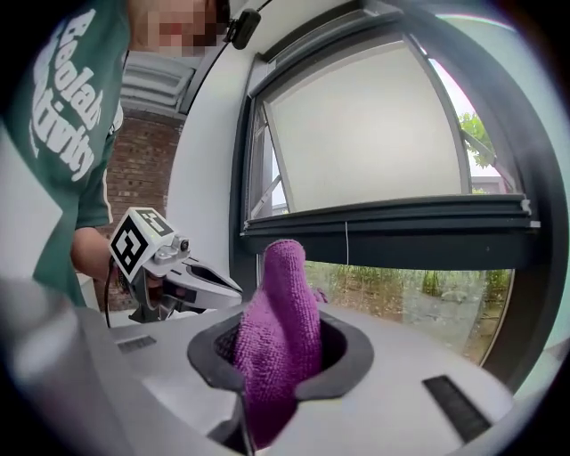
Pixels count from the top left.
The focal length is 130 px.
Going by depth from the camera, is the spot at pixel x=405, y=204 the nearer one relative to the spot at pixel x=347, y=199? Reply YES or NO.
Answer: YES
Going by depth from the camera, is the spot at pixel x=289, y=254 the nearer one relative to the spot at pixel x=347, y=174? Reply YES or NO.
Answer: YES
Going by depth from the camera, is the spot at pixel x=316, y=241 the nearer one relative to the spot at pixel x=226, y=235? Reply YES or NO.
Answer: YES
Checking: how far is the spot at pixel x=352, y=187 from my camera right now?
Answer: Depth: 0.494 m.
